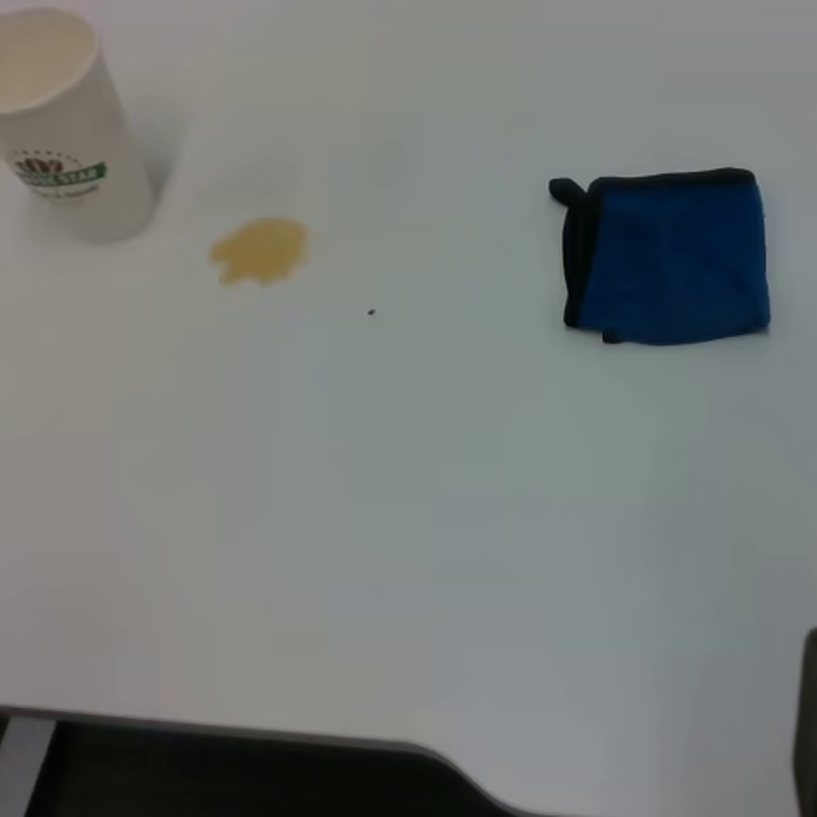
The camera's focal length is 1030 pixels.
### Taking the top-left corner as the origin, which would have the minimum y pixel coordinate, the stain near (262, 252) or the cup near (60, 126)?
The cup

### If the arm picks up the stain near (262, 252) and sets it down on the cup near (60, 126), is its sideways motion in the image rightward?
No

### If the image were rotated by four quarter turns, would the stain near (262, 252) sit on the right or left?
Left

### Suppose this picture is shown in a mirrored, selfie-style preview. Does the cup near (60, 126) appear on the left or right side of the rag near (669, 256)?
Right

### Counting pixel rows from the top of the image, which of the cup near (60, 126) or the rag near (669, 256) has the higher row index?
The rag

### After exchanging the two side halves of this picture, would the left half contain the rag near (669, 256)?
Yes

